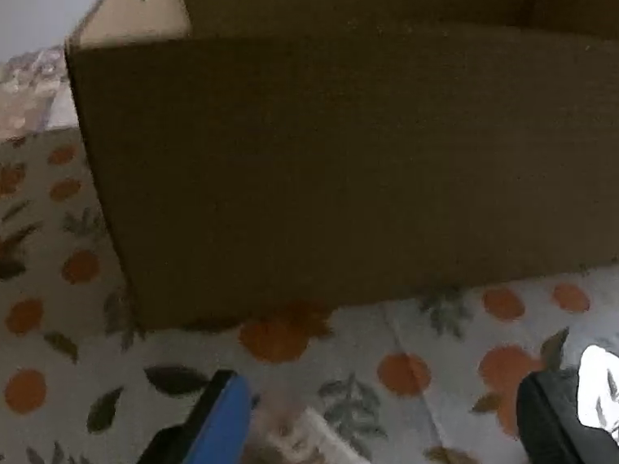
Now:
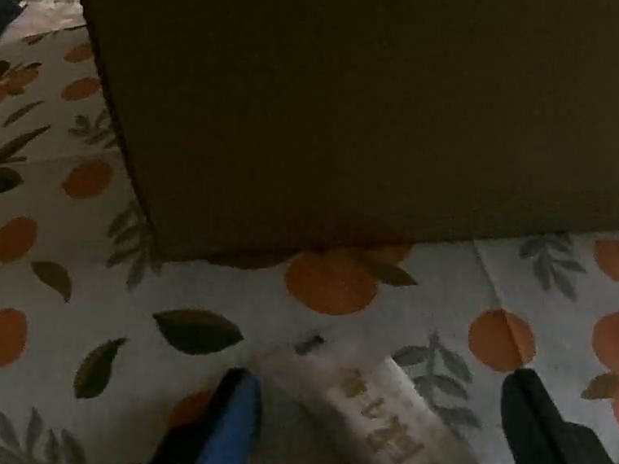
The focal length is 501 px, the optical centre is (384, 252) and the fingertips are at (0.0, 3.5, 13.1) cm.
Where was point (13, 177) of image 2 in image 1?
[18, 266]
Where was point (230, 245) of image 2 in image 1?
[199, 315]
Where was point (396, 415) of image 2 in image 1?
[316, 446]
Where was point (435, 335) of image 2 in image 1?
[351, 373]
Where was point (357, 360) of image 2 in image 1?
[285, 411]
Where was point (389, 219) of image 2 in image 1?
[322, 285]
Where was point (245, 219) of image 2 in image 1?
[207, 296]
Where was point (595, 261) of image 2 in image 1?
[484, 308]
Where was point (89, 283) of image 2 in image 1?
[92, 348]
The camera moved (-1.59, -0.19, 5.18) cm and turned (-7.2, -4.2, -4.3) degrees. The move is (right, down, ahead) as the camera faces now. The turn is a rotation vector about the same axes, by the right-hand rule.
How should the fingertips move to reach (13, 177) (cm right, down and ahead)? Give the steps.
Match in image 1: (18, 266)
Lens distortion: too large to triangulate
Depth by eye ≈ 16.3 cm
Right of the camera ≈ -15.3 cm
Down from the camera ≈ -3.1 cm
From the fingertips = (right, down, depth) − fingertips = (-15.3, -3.1, 16.3) − (0.0, 3.5, 13.1) = (-15.3, -6.6, 3.2) cm
Is that point where the fingertips would close? no
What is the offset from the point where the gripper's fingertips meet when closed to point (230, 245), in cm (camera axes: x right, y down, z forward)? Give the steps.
Match in image 1: (199, 315)
Lens distortion: small
Without the rotation = (199, 315) rotated by (7.2, 4.2, 4.3) degrees = (239, 239)
Shift in x = 239 − 230 = 9 px, too small to triangulate
Depth by eye ≈ 14.6 cm
Right of the camera = (x − centre x) × depth / focal length = (230 − 384) × 14.6 / 501 = -4.5 cm
Down from the camera = (y − centre y) × depth / focal length = (245 − 252) × 14.6 / 501 = -0.2 cm
From the fingertips = (right, down, depth) − fingertips = (-4.5, -0.2, 14.6) − (0.0, 3.5, 13.1) = (-4.5, -3.7, 1.5) cm
Is that point where the fingertips would close? no
